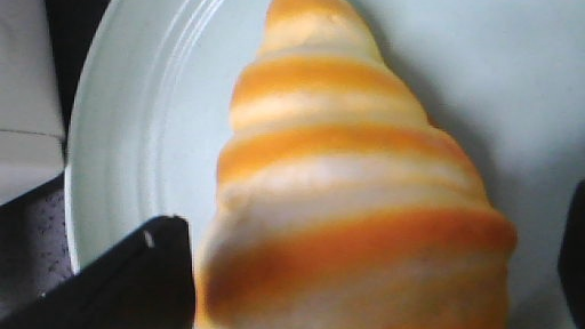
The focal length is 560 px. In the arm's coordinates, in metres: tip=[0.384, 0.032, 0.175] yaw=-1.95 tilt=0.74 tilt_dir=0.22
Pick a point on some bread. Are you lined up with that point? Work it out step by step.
Bread: pixel (357, 248)
Where the gripper would land if it went straight down: (376, 253)
Error right in the image ≈ -0.001 m
Error up in the image ≈ 0.001 m
Image right, in the arm's axes = (cos(yaw), sin(yaw)) = (cos(-1.95), sin(-1.95)) = (-0.370, -0.929)
Image up, in the arm's axes = (-sin(yaw), cos(yaw)) = (0.929, -0.370)
Move = error right × image right + error up × image up = -0.001 × (-0.370, -0.929) + 0.001 × (0.929, -0.370) = (0.001, 0.001) m
Target = tip + move = (0.384, 0.032) + (0.001, 0.001) = (0.385, 0.033) m
Distance to move = √(0.001² + 0.001²) = 0.001 m
Lined up (within 0.02 m)? 0.001 < 0.02, so yes
